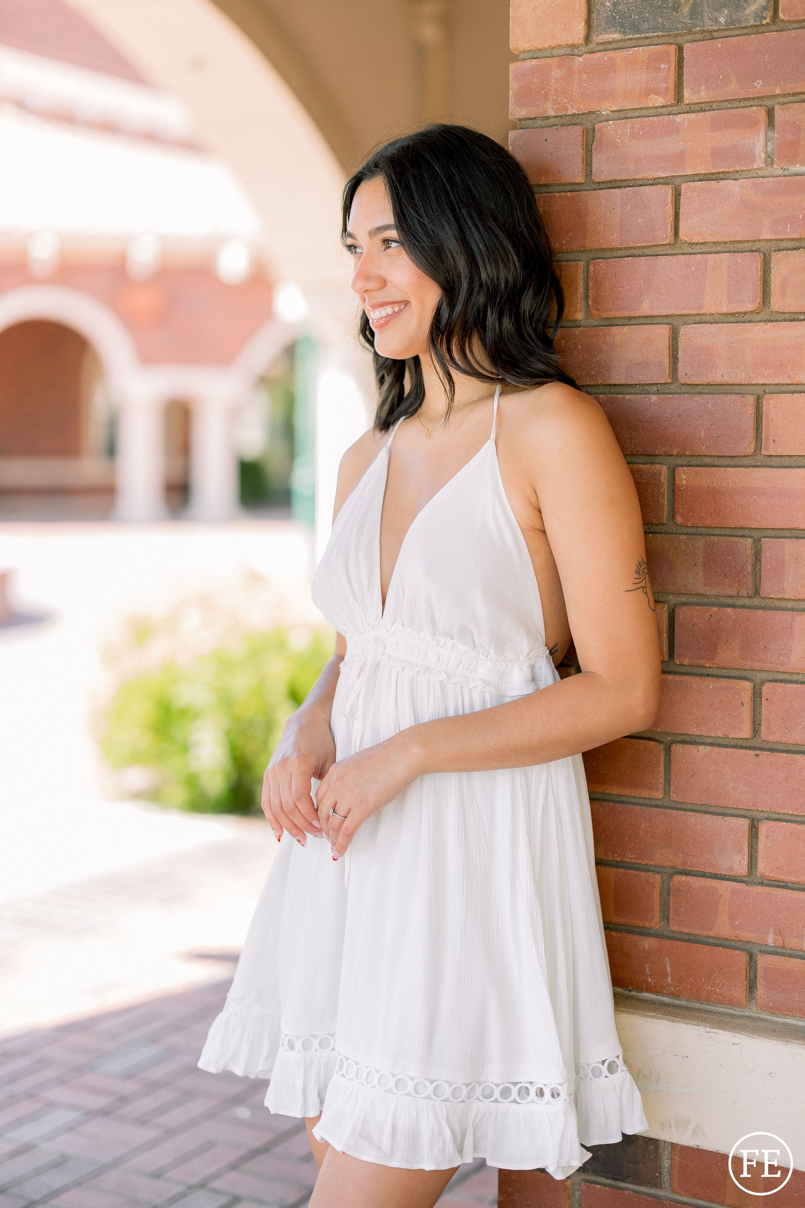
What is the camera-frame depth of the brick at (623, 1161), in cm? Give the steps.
Opposite edges: (581, 1167), (662, 1185)
Physical size across the view: about 13.8 cm
Size in pixels = sqrt((662 - 581)^2 + (1185 - 1167)^2) = 83 px
Focal length: about 1200 px
Distance = focal length * physical size / size in pixels = 1200 * 13.8 / 83 = 199.5 cm
